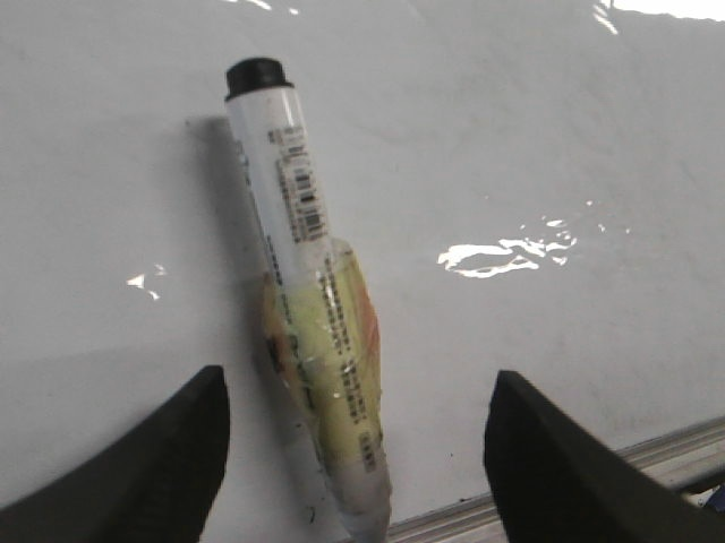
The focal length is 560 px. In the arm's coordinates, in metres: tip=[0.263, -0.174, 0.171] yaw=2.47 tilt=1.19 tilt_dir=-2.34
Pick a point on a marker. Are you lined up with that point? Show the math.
Marker: at (321, 321)
Where the gripper would land if lowered vertically: (300, 522)
Error right in the image ≈ -0.008 m (as if seen from straight overhead; perspective puts the point's pixel right of the landing spot)
Error up in the image ≈ 0.027 m
Image right, in the arm's axes = (cos(yaw), sin(yaw)) = (cos(2.47), sin(2.47)) = (-0.783, 0.622)
Image up, in the arm's axes = (-sin(yaw), cos(yaw)) = (-0.622, -0.783)
Move = error right × image right + error up × image up = -0.008 × (-0.783, 0.622) + 0.027 × (-0.622, -0.783) = (-0.011, -0.026) m
New position = tip + move = (0.263, -0.174) + (-0.011, -0.026) = (0.252, -0.200) m
Length of the move = √((-0.011)² + (-0.026)²) = 0.028 m
Lined up (within 0.02 m)? 0.028 ≥ 0.02, so no
